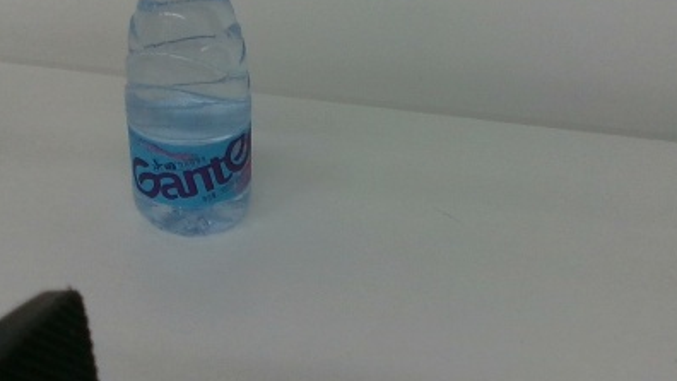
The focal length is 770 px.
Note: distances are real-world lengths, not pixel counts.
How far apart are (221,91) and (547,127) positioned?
348mm

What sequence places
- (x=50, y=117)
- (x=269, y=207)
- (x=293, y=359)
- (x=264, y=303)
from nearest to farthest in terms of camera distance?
(x=293, y=359) < (x=264, y=303) < (x=269, y=207) < (x=50, y=117)

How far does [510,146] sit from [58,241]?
1.053 ft

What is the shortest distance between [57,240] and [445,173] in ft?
0.82

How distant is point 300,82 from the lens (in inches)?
25.67

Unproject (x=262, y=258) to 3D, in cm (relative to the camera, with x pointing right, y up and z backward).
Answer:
(-4.2, -3.8, -42.9)

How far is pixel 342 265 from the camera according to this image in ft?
1.41

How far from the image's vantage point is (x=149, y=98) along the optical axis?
1.275ft

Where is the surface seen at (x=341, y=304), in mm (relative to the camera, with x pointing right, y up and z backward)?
(1, -59, -402)

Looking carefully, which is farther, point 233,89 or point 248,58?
point 248,58

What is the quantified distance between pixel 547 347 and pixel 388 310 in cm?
8.1

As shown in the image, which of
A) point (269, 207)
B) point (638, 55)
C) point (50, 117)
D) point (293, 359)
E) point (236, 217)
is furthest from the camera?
point (638, 55)

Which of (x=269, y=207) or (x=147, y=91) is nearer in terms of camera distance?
(x=147, y=91)

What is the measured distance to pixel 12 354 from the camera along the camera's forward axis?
0.10 meters

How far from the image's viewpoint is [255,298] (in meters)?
0.40

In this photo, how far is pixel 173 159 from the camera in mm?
395

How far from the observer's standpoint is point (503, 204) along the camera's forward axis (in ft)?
1.64

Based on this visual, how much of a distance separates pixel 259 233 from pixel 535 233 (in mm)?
169

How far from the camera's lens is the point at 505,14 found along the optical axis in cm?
60.2

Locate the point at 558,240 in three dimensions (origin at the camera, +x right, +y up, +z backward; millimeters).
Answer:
(134, -30, -471)

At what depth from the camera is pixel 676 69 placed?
610mm

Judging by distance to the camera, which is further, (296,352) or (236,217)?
(236,217)

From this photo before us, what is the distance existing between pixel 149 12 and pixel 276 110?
0.22m
